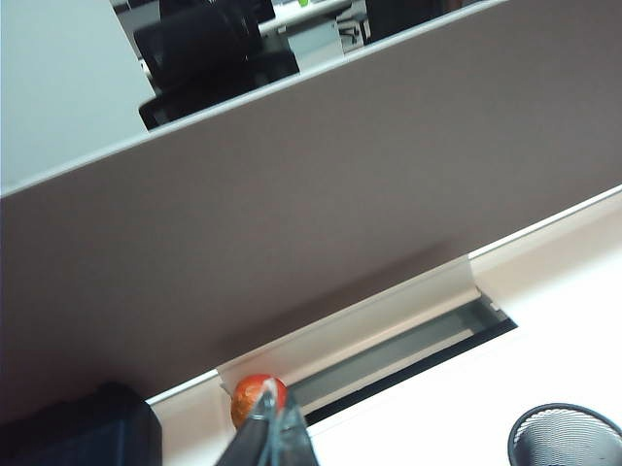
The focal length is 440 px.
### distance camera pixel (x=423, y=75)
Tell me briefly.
0.477 m.

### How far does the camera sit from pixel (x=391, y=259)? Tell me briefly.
It's 0.604 m away.

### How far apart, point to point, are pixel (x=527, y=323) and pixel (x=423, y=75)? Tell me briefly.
0.329 m or so.

